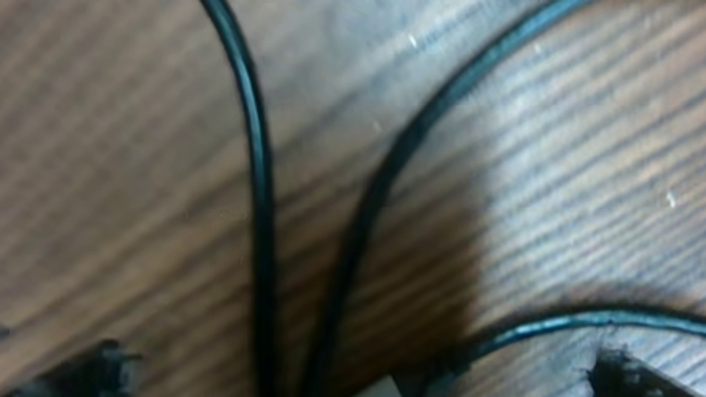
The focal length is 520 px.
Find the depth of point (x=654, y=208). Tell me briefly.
The z-distance from the camera to point (x=654, y=208) is 109 mm.
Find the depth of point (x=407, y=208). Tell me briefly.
The z-distance from the camera to point (x=407, y=208) is 113 mm.
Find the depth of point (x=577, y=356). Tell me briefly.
The z-distance from the camera to point (x=577, y=356) is 113 mm.
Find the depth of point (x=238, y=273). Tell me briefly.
The z-distance from the camera to point (x=238, y=273) is 118 mm.
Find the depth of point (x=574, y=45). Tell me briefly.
The z-distance from the camera to point (x=574, y=45) is 107 mm.
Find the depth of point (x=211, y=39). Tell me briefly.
The z-distance from the camera to point (x=211, y=39) is 114 mm.
